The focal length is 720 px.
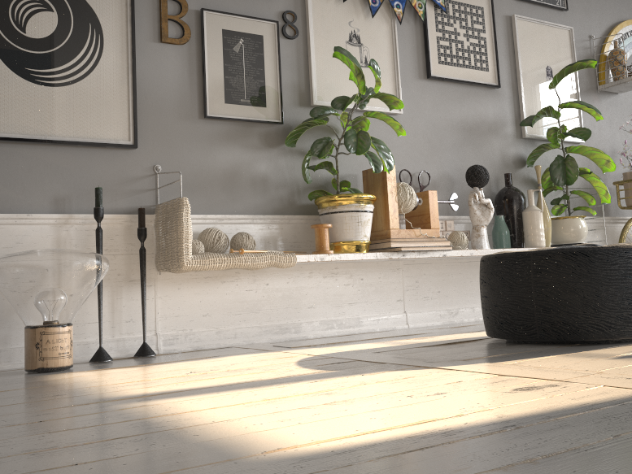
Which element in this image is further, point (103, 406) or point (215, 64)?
point (215, 64)

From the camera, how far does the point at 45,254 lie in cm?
249

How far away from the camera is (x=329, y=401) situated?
164 centimetres

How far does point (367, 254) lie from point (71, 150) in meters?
1.39

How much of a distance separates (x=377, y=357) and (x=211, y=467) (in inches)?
56.1

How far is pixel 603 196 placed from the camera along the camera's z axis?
4.29 m

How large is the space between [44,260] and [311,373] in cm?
101

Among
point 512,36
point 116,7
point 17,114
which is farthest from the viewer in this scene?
point 512,36

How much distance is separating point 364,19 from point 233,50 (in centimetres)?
85

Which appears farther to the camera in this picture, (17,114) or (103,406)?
(17,114)

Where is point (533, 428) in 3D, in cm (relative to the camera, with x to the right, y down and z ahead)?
(37, 32, 124)

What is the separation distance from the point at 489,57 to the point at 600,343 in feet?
7.69

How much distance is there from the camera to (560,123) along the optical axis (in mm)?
4661

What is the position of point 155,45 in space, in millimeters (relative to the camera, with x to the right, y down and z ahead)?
(-728, -872, 3224)

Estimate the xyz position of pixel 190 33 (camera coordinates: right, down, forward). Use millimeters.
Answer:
(-584, -947, 3304)

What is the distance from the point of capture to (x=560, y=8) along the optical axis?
476 centimetres

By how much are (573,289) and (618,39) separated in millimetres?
3299

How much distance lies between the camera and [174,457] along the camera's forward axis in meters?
1.17

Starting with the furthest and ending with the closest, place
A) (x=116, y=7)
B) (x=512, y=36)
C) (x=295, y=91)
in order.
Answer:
(x=512, y=36) → (x=295, y=91) → (x=116, y=7)

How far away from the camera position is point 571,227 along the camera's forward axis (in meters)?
4.24

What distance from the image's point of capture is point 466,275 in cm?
412

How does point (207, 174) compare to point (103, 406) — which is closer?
point (103, 406)

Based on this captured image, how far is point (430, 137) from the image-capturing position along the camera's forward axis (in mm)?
4069
